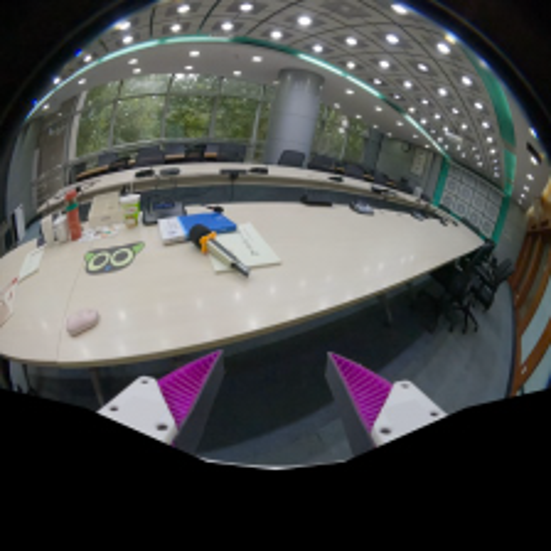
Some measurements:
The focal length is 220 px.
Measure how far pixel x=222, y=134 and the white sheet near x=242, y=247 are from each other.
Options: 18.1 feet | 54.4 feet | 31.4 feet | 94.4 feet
18.1 feet
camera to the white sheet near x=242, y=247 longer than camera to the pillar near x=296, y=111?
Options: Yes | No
No
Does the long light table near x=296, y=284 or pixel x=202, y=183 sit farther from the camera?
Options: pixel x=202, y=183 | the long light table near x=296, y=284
pixel x=202, y=183
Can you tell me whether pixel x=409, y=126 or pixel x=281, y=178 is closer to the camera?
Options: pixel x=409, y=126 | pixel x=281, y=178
pixel x=281, y=178
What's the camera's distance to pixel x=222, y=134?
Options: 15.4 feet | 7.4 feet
15.4 feet
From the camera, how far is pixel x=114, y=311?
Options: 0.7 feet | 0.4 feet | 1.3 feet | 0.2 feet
1.3 feet
